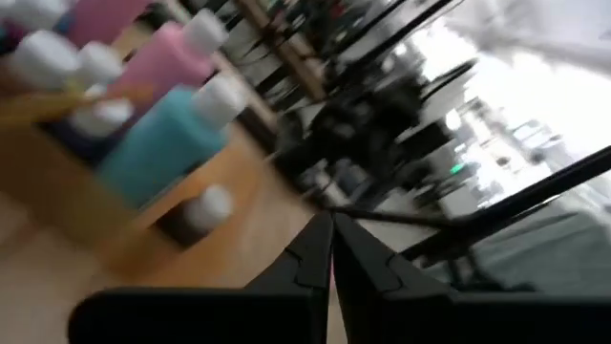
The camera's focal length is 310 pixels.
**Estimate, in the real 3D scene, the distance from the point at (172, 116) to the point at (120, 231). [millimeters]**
97 millimetres

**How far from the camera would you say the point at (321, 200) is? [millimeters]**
674 millimetres

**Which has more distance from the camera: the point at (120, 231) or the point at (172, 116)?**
the point at (120, 231)

